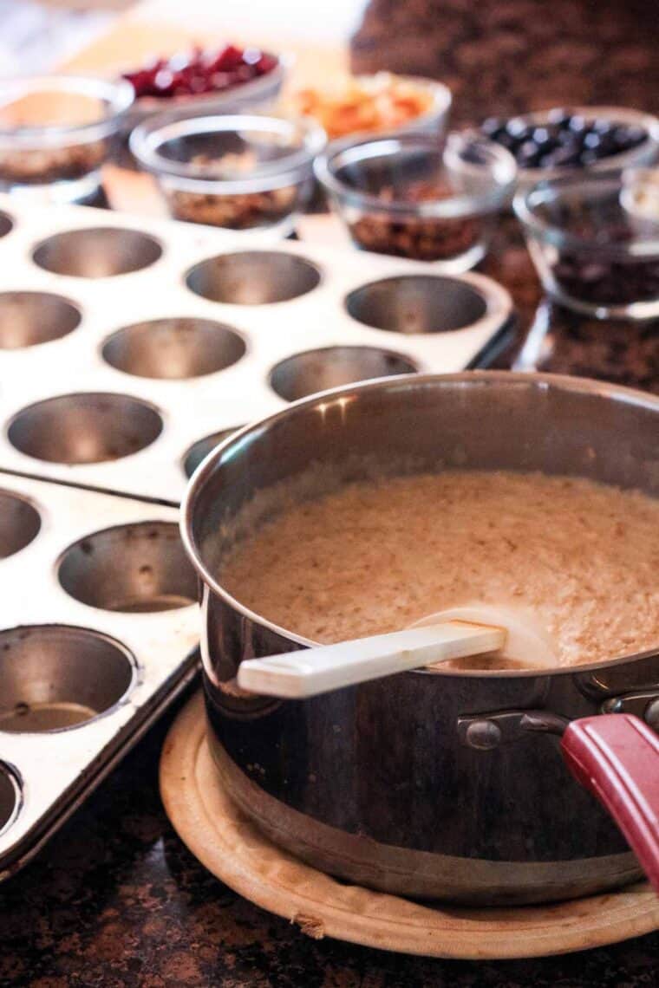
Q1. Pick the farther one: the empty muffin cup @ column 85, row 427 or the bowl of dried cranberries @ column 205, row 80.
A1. the bowl of dried cranberries

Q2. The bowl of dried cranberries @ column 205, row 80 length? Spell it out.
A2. ten centimetres

